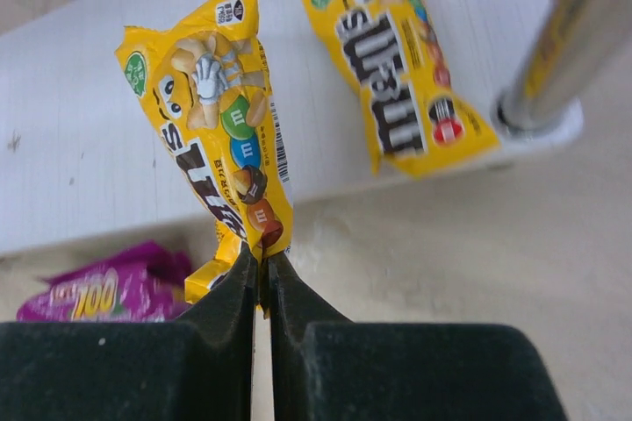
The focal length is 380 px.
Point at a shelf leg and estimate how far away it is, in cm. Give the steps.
Location: (556, 61)
Edges: (533, 45), (591, 79)
Apparent size = √((591 - 533)² + (79 - 45)²) = 67 px
Real size ≈ 2.2 cm
Distance from the camera = focal length · real size / apparent size = 380 · 2.2 / 67 = 12.5 cm
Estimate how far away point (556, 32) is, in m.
0.119
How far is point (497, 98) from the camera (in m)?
0.186
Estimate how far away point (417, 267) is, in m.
0.247
